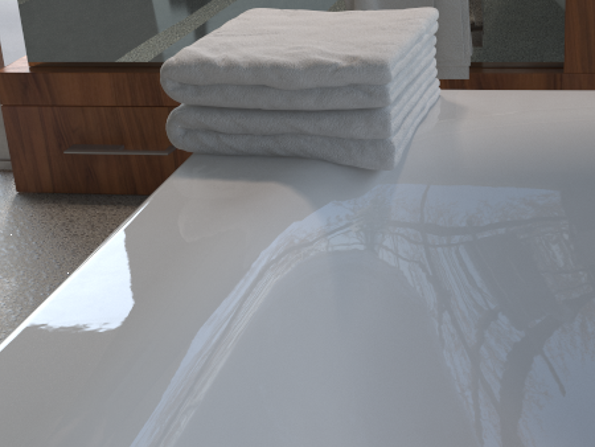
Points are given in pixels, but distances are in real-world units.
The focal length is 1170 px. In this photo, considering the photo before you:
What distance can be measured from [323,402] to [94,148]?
1692 mm

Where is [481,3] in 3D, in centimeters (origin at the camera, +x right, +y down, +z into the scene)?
(40, -48, 255)

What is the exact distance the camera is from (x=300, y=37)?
1551mm

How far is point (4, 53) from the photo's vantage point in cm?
828

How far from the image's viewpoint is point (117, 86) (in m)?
2.79

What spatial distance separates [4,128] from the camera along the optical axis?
3.13 m

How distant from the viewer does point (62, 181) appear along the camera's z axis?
2.93 m

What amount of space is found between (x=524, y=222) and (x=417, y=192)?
15 centimetres

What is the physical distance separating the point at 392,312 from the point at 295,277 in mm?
191

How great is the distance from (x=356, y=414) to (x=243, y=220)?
254mm

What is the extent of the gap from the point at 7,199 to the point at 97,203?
0.79 feet

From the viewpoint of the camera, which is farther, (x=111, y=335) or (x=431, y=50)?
(x=431, y=50)

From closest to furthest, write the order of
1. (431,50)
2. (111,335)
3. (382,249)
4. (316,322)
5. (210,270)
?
1. (111,335)
2. (210,270)
3. (316,322)
4. (382,249)
5. (431,50)

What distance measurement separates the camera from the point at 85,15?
2801mm

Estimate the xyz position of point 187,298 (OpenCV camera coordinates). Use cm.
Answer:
(-11, 7, 113)

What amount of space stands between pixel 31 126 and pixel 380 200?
1.62 meters

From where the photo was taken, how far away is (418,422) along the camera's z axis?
4.62 feet

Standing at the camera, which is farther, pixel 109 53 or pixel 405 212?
pixel 109 53

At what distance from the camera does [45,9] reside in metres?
2.82

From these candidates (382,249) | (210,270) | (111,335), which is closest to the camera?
(111,335)

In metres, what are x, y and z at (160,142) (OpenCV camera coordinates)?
(-0.32, -0.19, 2.82)

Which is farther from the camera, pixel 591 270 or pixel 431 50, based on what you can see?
pixel 431 50

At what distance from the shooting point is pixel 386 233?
57.2 inches
